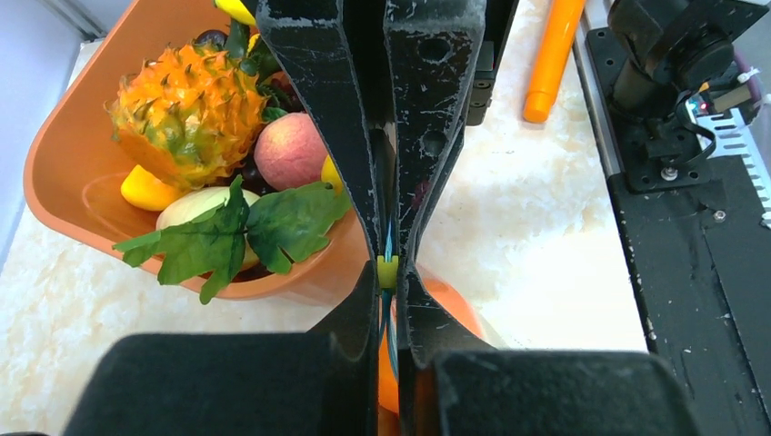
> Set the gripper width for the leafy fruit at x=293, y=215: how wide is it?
I'd estimate 6.1 cm.
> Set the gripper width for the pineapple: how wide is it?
I'd estimate 10.6 cm.
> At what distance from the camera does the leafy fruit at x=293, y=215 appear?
That's 23.9 cm.
